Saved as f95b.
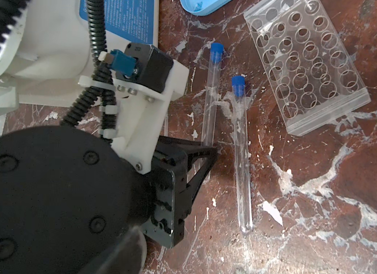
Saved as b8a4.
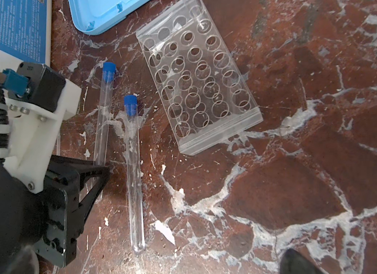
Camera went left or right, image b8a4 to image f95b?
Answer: left
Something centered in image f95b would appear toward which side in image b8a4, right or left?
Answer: left
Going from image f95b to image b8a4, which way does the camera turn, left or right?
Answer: right
